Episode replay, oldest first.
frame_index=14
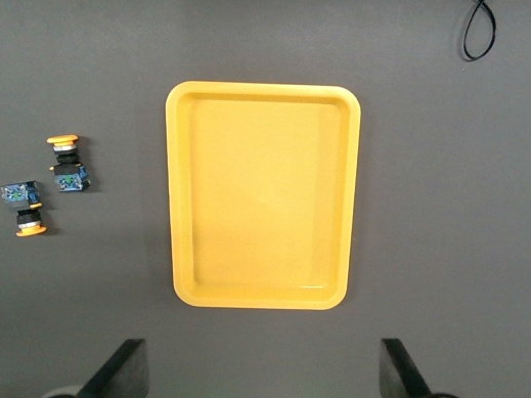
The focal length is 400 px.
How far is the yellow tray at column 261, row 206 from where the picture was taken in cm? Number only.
61
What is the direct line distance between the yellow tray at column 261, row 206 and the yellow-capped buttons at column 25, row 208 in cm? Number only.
35
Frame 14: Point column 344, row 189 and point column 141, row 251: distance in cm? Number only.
33
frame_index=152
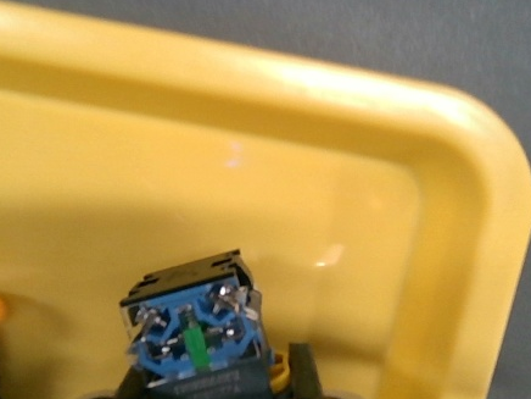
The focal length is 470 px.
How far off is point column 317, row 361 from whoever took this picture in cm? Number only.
18
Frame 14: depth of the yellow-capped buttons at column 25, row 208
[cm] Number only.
60
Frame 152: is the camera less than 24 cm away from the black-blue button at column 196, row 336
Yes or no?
yes
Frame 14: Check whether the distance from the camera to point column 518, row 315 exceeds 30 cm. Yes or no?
yes
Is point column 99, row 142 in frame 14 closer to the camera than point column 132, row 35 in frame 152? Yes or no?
no
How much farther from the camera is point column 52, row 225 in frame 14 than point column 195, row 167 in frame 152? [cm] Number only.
46
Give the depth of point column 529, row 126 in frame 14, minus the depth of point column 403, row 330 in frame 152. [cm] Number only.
39
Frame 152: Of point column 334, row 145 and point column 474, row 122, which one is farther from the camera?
point column 334, row 145
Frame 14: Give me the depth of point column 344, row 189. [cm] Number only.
57
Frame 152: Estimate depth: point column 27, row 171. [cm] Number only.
17
